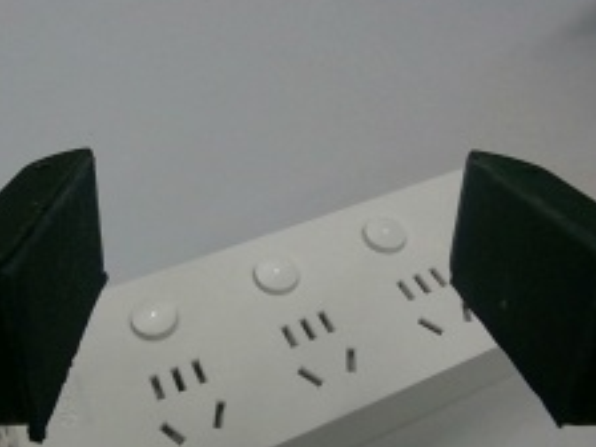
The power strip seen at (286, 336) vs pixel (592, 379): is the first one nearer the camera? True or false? false
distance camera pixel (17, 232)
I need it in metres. 0.074m
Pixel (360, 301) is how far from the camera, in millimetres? 189mm
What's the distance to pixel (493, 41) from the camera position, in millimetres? 357mm
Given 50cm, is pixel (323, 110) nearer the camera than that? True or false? true
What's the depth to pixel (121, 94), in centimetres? 30.3cm
